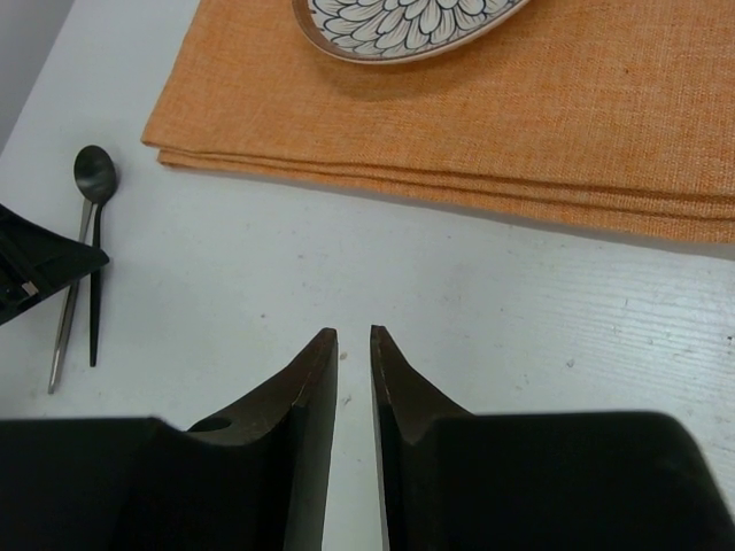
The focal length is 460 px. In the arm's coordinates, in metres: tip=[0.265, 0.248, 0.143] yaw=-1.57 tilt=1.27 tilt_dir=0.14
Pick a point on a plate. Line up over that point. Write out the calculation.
Plate: pixel (358, 31)
Spot straight below the gripper: (449, 383)
Gap right in the picture ≈ -0.038 m
Gap up in the picture ≈ 0.248 m
Picture right, in the arm's axes = (cos(yaw), sin(yaw)) = (cos(-1.57), sin(-1.57)) = (0.001, -1.000)
Picture up, in the arm's axes = (-sin(yaw), cos(yaw)) = (1.000, 0.001)
Move = gap right × picture right + gap up × picture up = -0.038 × (0.001, -1.000) + 0.248 × (1.000, 0.001) = (0.248, 0.038) m
New position = tip + move = (0.265, 0.248) + (0.248, 0.038) = (0.513, 0.286) m
Length of the move = √(0.248² + 0.038²) = 0.251 m
Lined up before moving (within 0.02 m)? 0.251 ≥ 0.02, so no
